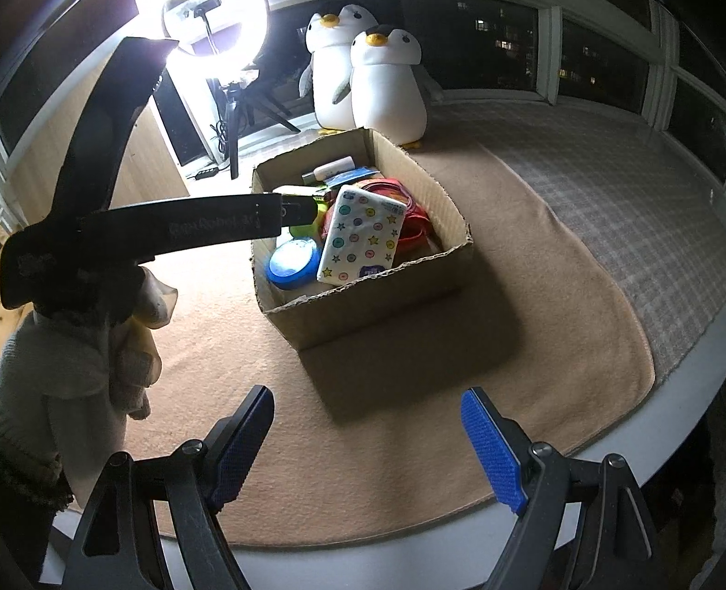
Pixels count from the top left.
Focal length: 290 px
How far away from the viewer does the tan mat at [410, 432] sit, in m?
0.185
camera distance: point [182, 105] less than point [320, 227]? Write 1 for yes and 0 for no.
0
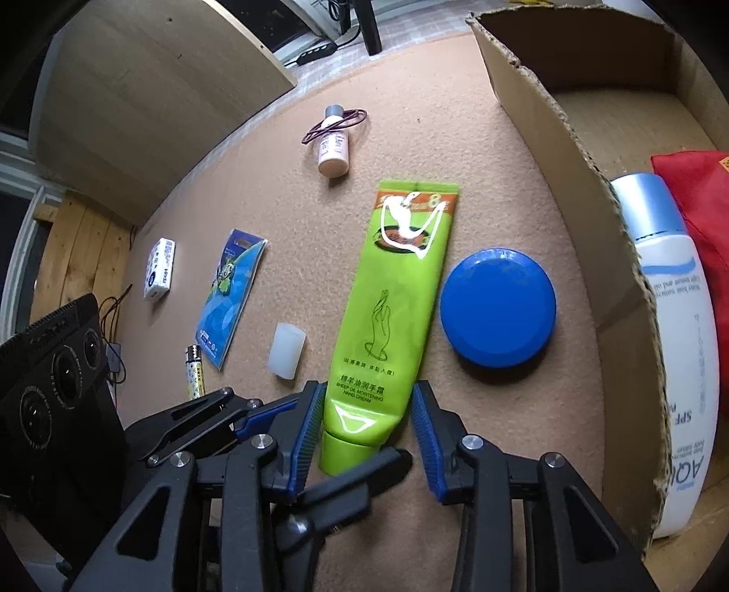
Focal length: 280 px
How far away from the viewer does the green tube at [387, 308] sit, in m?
0.127
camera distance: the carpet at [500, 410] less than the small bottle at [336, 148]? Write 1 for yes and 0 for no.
1
